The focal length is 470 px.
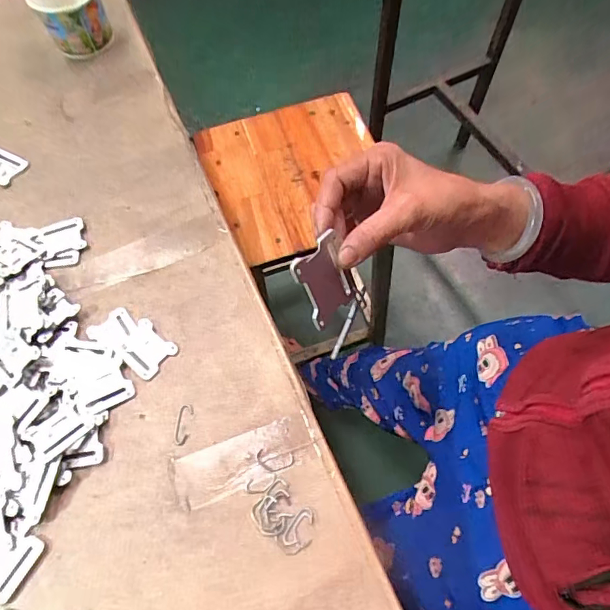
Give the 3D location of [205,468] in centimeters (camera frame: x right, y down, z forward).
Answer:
(-9.0, 14.8, 42.4)

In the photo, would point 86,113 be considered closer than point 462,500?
No

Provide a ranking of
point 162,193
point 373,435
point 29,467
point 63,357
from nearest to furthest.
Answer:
point 29,467 → point 63,357 → point 162,193 → point 373,435

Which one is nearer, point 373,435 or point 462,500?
point 462,500

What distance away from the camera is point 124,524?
0.405m

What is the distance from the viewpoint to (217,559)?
39.2 cm

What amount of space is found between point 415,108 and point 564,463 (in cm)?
126.7

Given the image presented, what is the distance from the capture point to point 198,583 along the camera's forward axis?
385 mm

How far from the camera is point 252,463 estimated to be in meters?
0.422

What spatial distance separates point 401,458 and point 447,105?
108.5 cm

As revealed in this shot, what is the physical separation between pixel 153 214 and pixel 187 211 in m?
0.039

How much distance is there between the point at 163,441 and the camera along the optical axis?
438 mm

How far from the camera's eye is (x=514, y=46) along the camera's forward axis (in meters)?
1.568

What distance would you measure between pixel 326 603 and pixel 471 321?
116.0 cm

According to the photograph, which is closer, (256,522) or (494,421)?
(256,522)

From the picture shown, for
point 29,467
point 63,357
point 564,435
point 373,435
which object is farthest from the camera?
point 373,435

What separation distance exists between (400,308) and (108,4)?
0.978 metres

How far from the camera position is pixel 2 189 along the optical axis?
0.565m

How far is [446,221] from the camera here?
0.309 meters

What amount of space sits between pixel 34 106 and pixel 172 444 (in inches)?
19.18

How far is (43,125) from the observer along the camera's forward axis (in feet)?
1.989

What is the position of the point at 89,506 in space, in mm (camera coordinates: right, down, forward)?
(-188, 176, 412)

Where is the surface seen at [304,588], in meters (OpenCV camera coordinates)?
(0.000, 0.230, 0.381)
